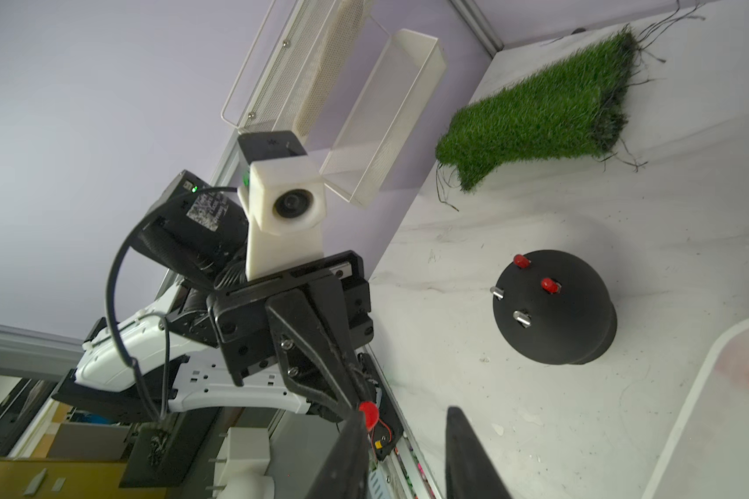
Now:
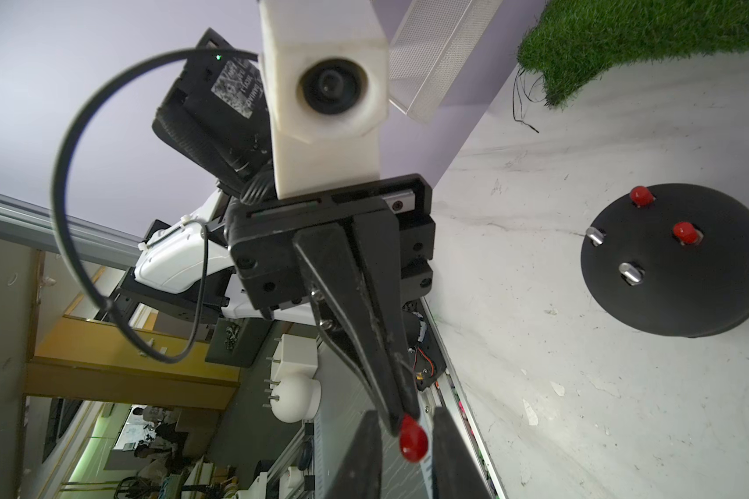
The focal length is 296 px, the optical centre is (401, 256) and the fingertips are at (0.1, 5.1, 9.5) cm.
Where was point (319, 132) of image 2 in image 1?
[285, 229]
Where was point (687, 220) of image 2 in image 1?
[548, 276]
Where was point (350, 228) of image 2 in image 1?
[307, 290]
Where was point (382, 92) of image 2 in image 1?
[322, 203]
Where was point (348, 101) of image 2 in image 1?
[302, 210]
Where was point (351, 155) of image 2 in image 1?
[303, 243]
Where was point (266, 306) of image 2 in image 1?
[238, 370]
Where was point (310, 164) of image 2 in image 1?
[276, 251]
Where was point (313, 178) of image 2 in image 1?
[276, 262]
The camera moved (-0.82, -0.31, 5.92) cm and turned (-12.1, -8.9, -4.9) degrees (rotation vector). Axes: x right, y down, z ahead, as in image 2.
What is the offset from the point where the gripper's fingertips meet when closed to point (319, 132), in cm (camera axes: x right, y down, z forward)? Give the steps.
Match in image 1: (285, 229)
Lens distortion: small, but non-square pixels can throw off triangulation
Estimated depth ≈ 9.8 cm
Right of the camera ≈ -2.7 cm
Down from the camera ≈ -3.8 cm
From the fingertips = (right, down, depth) - fingertips = (-2.7, -3.8, 9.8) - (0.1, 5.1, 9.5) = (-2.8, -8.9, 0.3) cm
Between the fingers? no
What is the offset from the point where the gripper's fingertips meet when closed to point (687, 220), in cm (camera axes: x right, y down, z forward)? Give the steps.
Match in image 1: (548, 276)
Lens distortion: small
With the camera's turn undone = (548, 276) rotated by (12.1, 8.9, 4.9) degrees = (612, 228)
Parallax in x = 612 - 687 = -75 px
Pixels from centre = 612 - 401 = 211 px
Depth = (focal length · move right - pixels from centre · move ahead) / parallax = (296 · (-0.82) - 211 · 5.92) / (-75) = (-242.72 - 1249.12) / (-75) = -1491.84 / (-75) = 19.9 cm
Right of the camera = (x - centre x) · depth / focal length = (687 - 401) · 19.9 / 296 = 19.2 cm
Down from the camera = (y - centre y) · depth / focal length = (220 - 256) · 19.9 / 296 = -2.4 cm
From the fingertips = (right, down, depth) - fingertips = (19.2, -2.4, 19.9) - (0.1, 5.1, 9.5) = (19.1, -7.5, 10.4) cm
Between the fingers? no
